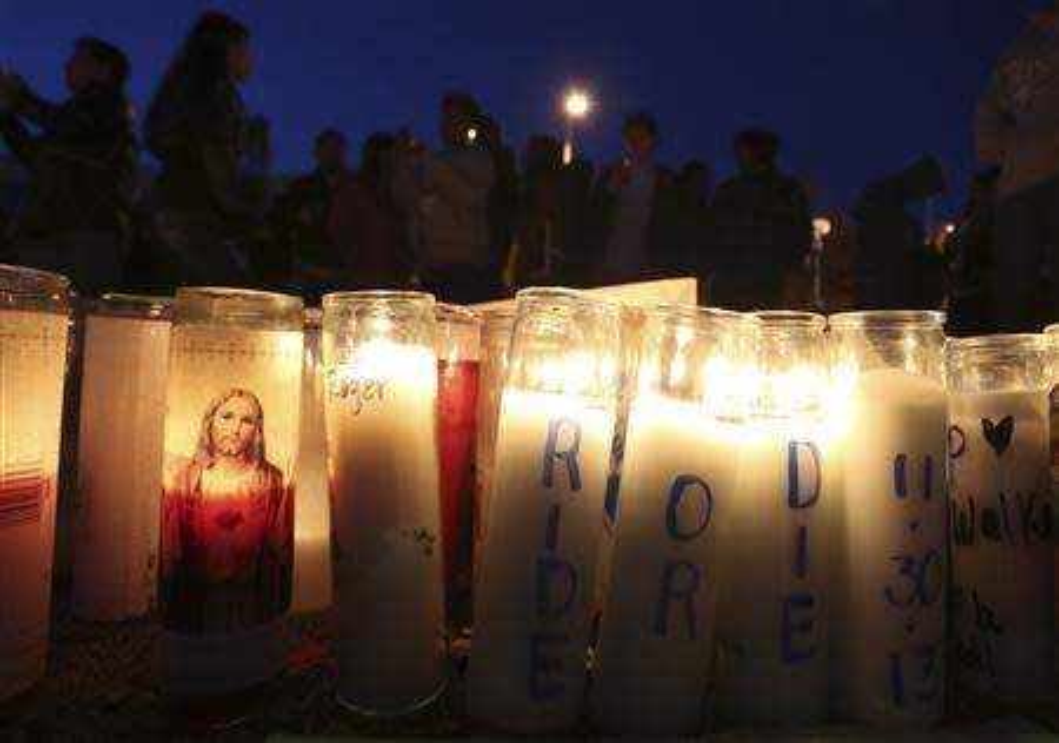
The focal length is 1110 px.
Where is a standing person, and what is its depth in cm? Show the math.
Pixel: (203, 161)
Opposite edges: (198, 283), (208, 12)
Size in the image = √((208 - 198)² + (283 - 12)²) = 271 px
True size ≈ 89.4 cm
Depth = focal length × true size / size in the image = 1110 × 89.4 / 271 = 366.2 cm
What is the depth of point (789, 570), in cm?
161.1
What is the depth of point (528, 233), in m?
5.202
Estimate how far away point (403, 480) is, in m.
1.613
